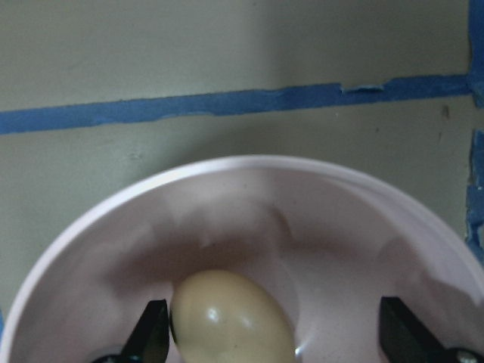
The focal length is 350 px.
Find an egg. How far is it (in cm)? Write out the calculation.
Pixel: (228, 321)
Opposite edges: (171, 316), (285, 316)
Size in the image = 285 − 171 = 114 px
True size ≈ 4.7 cm
Depth = focal length × true size ÷ size in the image = 350 × 4.7 ÷ 114 = 14.4 cm
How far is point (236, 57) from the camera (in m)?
0.150
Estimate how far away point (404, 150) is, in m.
0.159
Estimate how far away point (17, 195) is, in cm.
15.8
